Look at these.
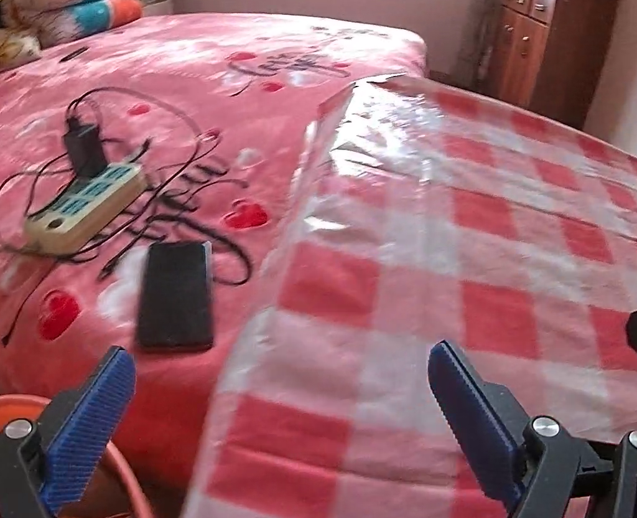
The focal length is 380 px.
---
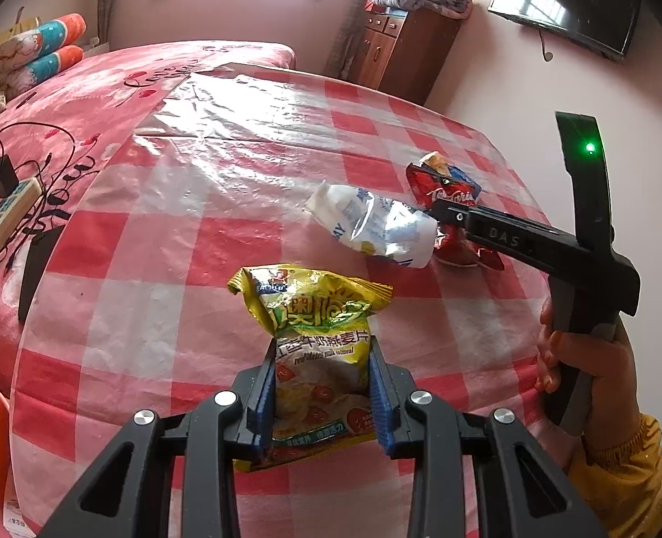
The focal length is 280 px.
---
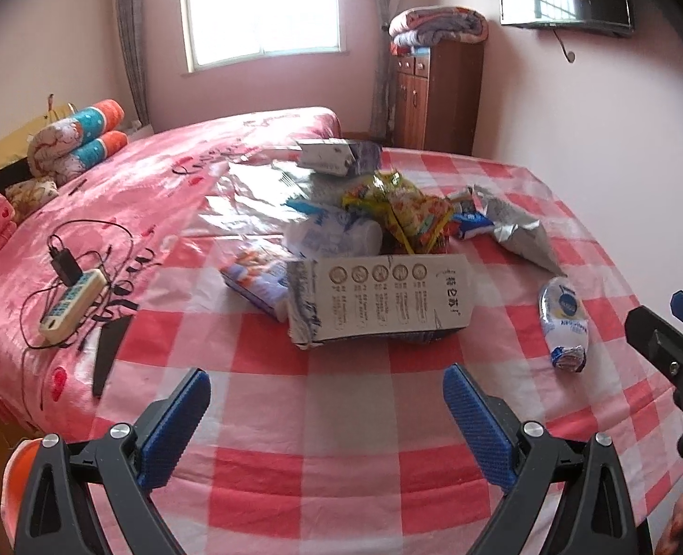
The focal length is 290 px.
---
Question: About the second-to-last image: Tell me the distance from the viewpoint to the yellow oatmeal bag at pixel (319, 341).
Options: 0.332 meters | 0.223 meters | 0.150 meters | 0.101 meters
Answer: 0.101 meters

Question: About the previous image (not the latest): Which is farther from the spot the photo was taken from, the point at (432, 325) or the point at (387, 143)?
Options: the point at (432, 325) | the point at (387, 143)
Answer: the point at (387, 143)

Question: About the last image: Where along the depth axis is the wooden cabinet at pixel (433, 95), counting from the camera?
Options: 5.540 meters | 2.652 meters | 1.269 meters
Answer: 1.269 meters

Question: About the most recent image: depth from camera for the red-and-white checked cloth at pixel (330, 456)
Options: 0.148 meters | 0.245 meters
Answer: 0.148 meters

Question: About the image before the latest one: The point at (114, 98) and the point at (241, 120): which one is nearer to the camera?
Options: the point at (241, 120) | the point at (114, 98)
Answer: the point at (241, 120)

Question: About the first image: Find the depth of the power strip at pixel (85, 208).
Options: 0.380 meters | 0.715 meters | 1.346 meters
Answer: 0.380 meters

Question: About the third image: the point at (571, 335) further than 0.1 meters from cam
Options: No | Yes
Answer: Yes

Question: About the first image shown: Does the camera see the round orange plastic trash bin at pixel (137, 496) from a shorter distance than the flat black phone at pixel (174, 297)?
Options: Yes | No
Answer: Yes

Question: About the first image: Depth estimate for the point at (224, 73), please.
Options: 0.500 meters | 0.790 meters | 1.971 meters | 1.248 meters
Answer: 0.790 meters

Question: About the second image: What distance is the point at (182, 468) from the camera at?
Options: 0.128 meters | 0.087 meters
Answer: 0.087 meters

